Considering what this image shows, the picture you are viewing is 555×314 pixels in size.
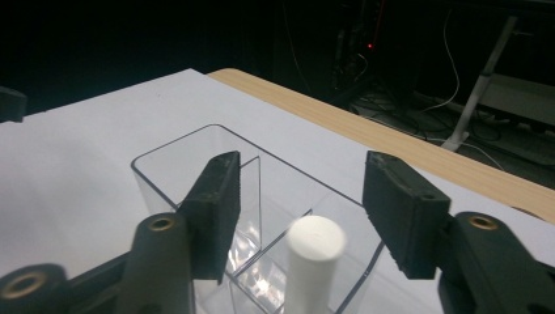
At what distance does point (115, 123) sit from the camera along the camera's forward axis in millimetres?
382

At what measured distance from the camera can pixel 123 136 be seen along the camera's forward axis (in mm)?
355

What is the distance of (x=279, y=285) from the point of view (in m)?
0.203

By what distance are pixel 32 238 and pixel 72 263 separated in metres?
0.050

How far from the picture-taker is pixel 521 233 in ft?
0.801

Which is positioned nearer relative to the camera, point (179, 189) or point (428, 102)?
point (179, 189)

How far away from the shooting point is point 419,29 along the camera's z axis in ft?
4.398

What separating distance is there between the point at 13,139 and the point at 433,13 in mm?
1475

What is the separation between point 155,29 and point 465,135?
5.010 ft

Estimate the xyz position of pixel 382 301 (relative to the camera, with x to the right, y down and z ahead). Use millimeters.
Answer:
(73, 101, 196)

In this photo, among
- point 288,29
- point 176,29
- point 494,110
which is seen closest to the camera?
point 176,29

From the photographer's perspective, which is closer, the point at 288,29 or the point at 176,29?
the point at 176,29

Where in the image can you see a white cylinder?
[314,257]

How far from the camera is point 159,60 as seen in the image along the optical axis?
3.190 ft

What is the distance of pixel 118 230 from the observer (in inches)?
9.44

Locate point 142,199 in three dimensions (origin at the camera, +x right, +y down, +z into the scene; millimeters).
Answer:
(-128, 41, 270)

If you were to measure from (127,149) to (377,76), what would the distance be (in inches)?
72.49

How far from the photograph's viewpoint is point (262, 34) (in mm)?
1375

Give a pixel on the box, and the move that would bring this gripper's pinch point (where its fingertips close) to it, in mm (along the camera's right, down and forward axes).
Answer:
(170,149), offset (-72, -11, 58)
